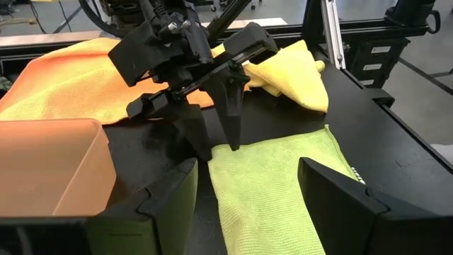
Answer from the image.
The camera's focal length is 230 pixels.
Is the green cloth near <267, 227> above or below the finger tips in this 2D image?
In the 2D image, the green cloth near <267, 227> is below the finger tips.
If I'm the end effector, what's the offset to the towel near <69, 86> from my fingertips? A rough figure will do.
Estimate: 23 cm to the left, 1 cm up and 22 cm forward.
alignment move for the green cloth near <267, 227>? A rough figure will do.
2 cm to the right and 9 cm down to line up with the green cloth.
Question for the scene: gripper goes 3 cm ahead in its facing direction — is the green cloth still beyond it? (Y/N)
Y.
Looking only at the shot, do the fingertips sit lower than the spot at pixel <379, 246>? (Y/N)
N.
